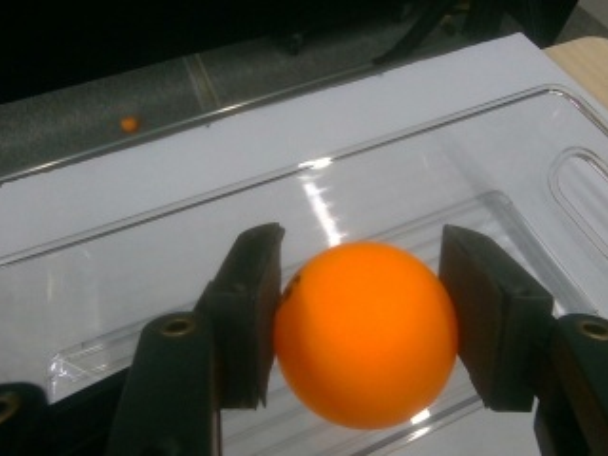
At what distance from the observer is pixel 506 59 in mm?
295

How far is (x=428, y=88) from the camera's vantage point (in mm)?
282

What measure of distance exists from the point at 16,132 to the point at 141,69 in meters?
0.387

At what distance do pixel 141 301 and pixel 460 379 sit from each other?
0.503 feet

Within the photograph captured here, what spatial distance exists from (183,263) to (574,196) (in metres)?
0.215

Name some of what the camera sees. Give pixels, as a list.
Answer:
- orange ball (367, 333)
- clear tray (512, 190)

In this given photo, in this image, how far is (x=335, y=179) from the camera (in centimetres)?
17.1

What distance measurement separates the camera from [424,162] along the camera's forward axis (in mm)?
187

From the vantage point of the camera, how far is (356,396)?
3.00 inches

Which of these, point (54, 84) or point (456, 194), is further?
point (54, 84)

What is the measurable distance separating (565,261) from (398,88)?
6.06 inches

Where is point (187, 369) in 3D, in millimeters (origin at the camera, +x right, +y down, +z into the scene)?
(-16, 20, 58)

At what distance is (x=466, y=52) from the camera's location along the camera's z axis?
300 millimetres

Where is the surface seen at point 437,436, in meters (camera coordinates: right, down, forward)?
(0.056, 0.087, 0.170)

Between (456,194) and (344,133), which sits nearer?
(456,194)

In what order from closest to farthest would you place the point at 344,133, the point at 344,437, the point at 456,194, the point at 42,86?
1. the point at 344,437
2. the point at 456,194
3. the point at 344,133
4. the point at 42,86

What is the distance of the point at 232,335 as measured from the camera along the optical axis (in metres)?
0.072

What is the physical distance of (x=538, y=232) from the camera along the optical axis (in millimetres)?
215
